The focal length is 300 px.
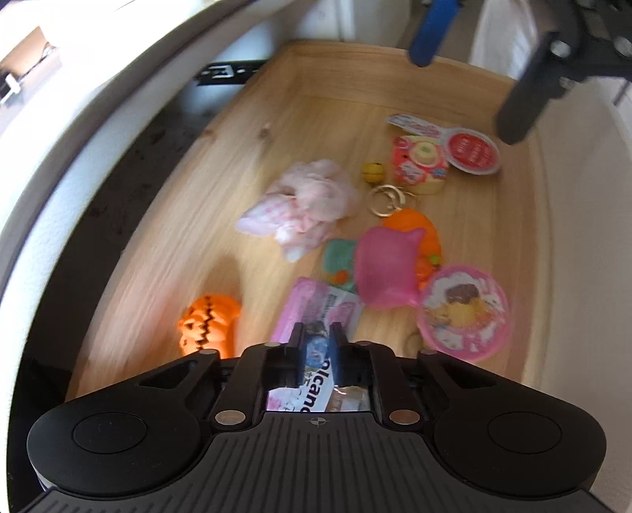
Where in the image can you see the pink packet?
(311, 315)

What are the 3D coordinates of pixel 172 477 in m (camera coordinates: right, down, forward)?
(-0.027, 0.040, 0.041)

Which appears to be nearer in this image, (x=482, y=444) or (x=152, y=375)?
(x=482, y=444)

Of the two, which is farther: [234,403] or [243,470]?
[234,403]

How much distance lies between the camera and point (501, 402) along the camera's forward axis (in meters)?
0.061

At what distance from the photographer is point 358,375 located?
9.9cm

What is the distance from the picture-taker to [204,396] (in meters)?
0.078

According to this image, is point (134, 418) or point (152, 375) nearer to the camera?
point (134, 418)

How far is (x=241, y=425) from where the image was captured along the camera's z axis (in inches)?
2.37

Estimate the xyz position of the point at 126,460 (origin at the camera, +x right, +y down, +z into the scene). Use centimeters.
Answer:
(-3.9, 4.0, 4.3)

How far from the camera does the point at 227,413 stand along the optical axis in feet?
0.210

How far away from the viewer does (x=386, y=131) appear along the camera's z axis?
0.898 feet

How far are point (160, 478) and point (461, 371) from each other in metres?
0.082

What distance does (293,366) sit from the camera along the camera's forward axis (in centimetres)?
9.8

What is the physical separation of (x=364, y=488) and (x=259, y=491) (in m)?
0.019

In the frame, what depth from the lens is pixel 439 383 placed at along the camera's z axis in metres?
0.073

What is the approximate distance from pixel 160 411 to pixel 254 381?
28 mm

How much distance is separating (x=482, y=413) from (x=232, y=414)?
2.37 inches
